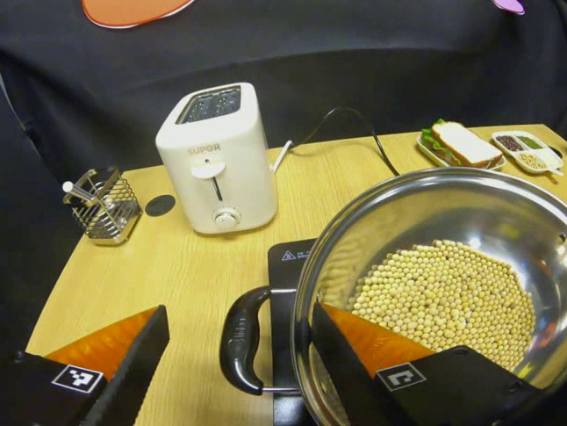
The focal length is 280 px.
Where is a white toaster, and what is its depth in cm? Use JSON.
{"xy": [209, 134], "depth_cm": 27.5}
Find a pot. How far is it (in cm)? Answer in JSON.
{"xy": [478, 207], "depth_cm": 19.6}
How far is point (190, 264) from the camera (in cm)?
32.8
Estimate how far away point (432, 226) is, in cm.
21.6
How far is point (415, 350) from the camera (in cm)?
8.1
